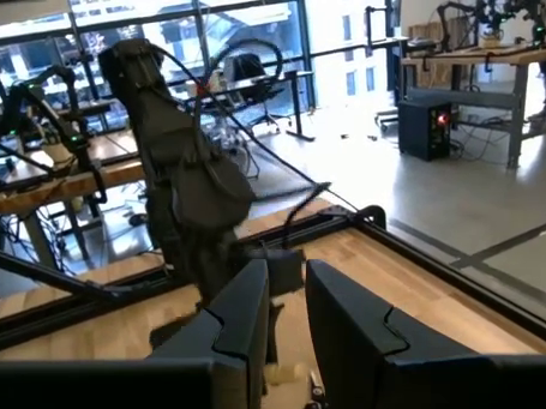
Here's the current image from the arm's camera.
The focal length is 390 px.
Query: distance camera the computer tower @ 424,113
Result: 3330 millimetres or so.
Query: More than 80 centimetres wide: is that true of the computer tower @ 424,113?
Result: no
